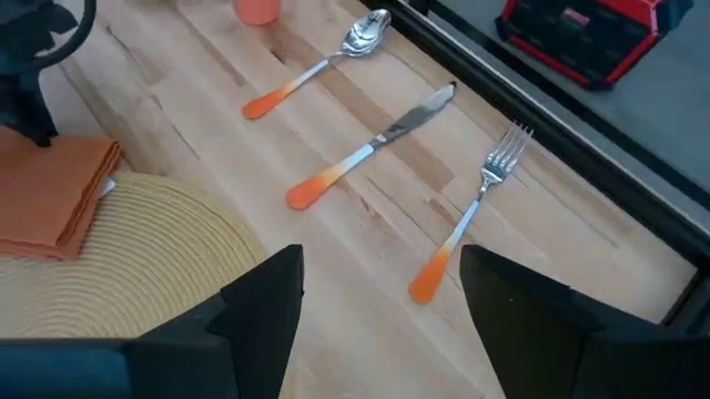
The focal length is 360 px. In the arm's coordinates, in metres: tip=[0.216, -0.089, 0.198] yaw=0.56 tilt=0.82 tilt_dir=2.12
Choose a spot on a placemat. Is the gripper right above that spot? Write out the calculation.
Placemat: pixel (133, 261)
Where the gripper would land: (361, 338)
Error right in the image ≈ -0.199 m
Error up in the image ≈ 0.060 m
Image right, in the arm's axes = (cos(yaw), sin(yaw)) = (cos(0.56), sin(0.56)) = (0.847, 0.531)
Image up, in the arm's axes = (-sin(yaw), cos(yaw)) = (-0.531, 0.847)
Move = error right × image right + error up × image up = -0.199 × (0.847, 0.531) + 0.060 × (-0.531, 0.847) = (-0.200, -0.055) m
Target = tip + move = (0.216, -0.089) + (-0.200, -0.055) = (0.016, -0.144) m
Length of the move = √((-0.200)² + (-0.055)²) = 0.207 m
Lined up (within 0.02 m)? 0.207 ≥ 0.02, so no
